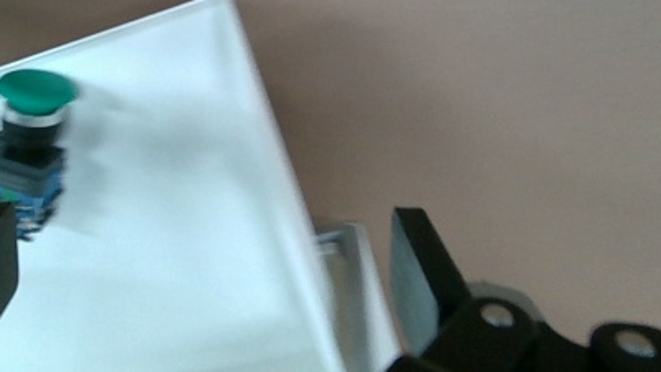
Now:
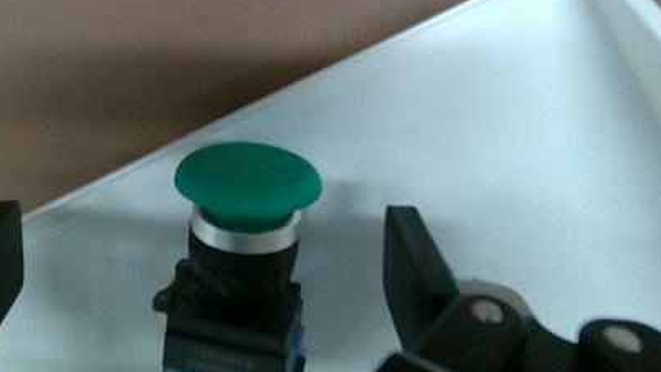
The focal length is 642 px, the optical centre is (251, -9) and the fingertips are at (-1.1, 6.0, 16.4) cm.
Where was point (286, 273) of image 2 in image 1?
[54, 139]
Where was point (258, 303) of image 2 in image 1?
[34, 152]
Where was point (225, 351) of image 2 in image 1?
[13, 175]
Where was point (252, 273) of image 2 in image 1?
[33, 137]
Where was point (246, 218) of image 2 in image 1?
[32, 109]
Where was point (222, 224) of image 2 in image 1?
[19, 111]
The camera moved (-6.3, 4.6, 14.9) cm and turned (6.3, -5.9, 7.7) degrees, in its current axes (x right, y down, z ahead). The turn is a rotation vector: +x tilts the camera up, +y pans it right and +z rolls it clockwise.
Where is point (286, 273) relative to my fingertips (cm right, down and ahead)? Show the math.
In image 1: (54, 139)
Lens distortion: small
With the camera's turn undone = (54, 139) rotated by (-6.3, 5.9, -7.7) degrees = (145, 232)
Disparity in x = 145 - 286 = -141 px
Pixels from centre = 145 - 251 = -106 px
Depth = (focal length * move right - pixels from centre * move ahead) / disparity = (642 * (-6.3) - (-106) * 14.9) / (-141) = (-4044.6 - (-1579.4)) / (-141) = -2465.2 / (-141) = 17.5 cm
Right of the camera = (x - centre x) * depth / focal length = (286 - 251) * 17.5 / 642 = 1.0 cm
Down from the camera = (y - centre y) * depth / focal length = (273 - (-9)) * 17.5 / 642 = 7.7 cm
From the fingertips = (right, down, depth) - fingertips = (1.0, 7.7, 17.5) - (-1.1, 6.0, 16.4) = (2.1, 1.7, 1.1) cm
If I closed now, would that point be between the fingertips? no
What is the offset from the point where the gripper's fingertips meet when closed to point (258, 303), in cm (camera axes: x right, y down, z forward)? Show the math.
In image 1: (34, 152)
Lens distortion: small
With the camera's turn undone = (34, 152) rotated by (-6.3, 5.9, -7.7) degrees = (127, 248)
Disparity in x = 127 - 258 = -131 px
Pixels from centre = 127 - 251 = -124 px
Depth = (focal length * move right - pixels from centre * move ahead) / disparity = (642 * (-6.3) - (-124) * 14.9) / (-131) = (-4044.6 - (-1847.6)) / (-131) = -2197 / (-131) = 16.8 cm
Right of the camera = (x - centre x) * depth / focal length = (258 - 251) * 16.8 / 642 = 0.2 cm
Down from the camera = (y - centre y) * depth / focal length = (303 - (-9)) * 16.8 / 642 = 8.2 cm
From the fingertips = (right, down, depth) - fingertips = (0.2, 8.2, 16.8) - (-1.1, 6.0, 16.4) = (1.3, 2.2, 0.4) cm
If I closed now, would that point be between the fingertips? no
